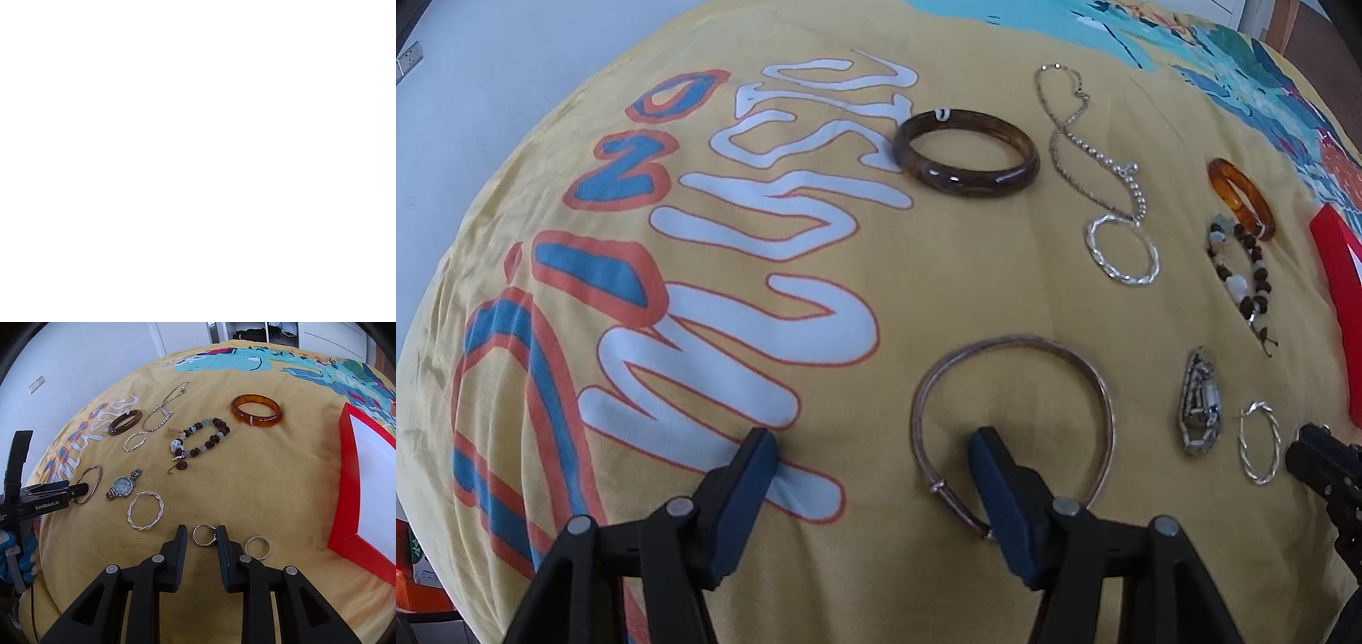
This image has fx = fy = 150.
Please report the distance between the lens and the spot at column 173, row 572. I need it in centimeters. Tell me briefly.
Somewhere near 7 centimetres.
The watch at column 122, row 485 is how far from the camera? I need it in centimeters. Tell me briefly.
Depth: 16 centimetres.
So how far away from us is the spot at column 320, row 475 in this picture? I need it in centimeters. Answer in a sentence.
It's about 12 centimetres away.
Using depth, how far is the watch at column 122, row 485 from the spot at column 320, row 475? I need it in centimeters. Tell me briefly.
Best guess: 21 centimetres.
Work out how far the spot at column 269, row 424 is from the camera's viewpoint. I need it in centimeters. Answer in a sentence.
I'd say 17 centimetres.
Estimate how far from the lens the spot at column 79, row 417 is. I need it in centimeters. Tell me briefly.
Roughly 43 centimetres from the viewpoint.
